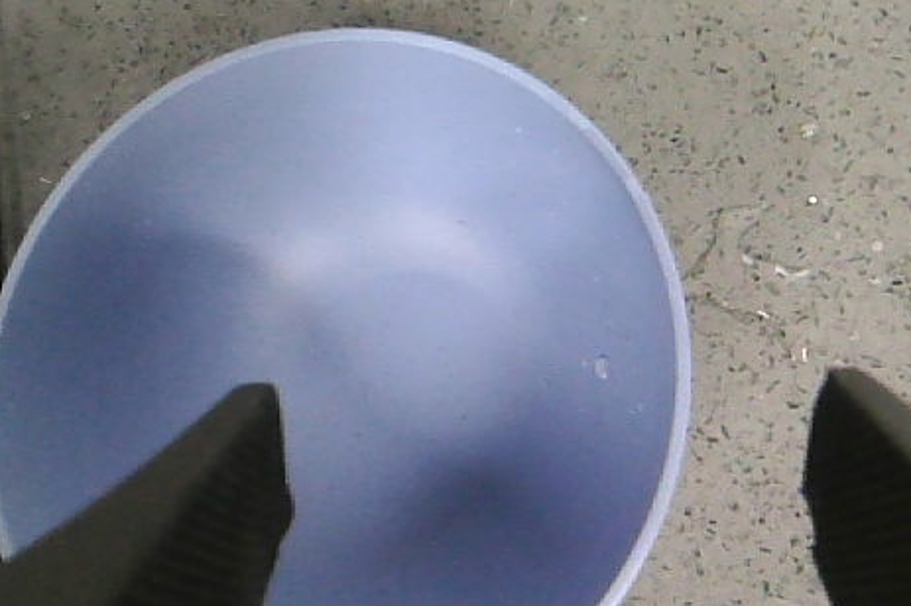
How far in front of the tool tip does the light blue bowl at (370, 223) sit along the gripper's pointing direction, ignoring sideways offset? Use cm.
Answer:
That'd be 15.7cm.
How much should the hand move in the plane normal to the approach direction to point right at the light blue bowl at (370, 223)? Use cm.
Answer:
You'd move 5.1cm left and 3.7cm down.
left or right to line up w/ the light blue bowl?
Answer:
Going by the photo, left.
